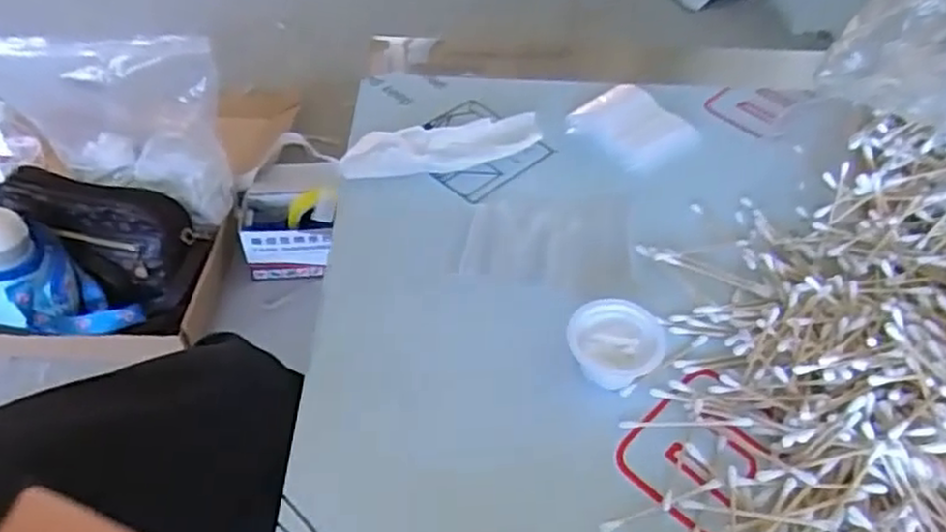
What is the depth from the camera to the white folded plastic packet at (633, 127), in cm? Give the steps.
Opposite edges: (566, 117), (700, 140)
Real span parallel to the image plane: about 10.8 cm
Apparent span = sqrt((700 - 566)^2 + (140 - 117)^2) = 136 px
Focal length: about 730 px
Depth = focal length * real span / apparent span = 730 * 10.8 / 136 = 58.0 cm
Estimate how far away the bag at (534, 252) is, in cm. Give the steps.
Opposite edges: (460, 255), (628, 248)
Real span parallel to the image plane: about 11.6 cm
Apparent span = sqrt((628 - 460)^2 + (255 - 248)^2) = 168 px
Depth = focal length * real span / apparent span = 730 * 11.6 / 168 = 50.4 cm
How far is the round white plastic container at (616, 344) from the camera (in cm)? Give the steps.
Opposite edges: (567, 343), (667, 343)
Real span parallel to the image plane: about 5.9 cm
Apparent span = 667 - 567 = 100 px
Depth = focal length * real span / apparent span = 730 * 5.9 / 100 = 43.1 cm
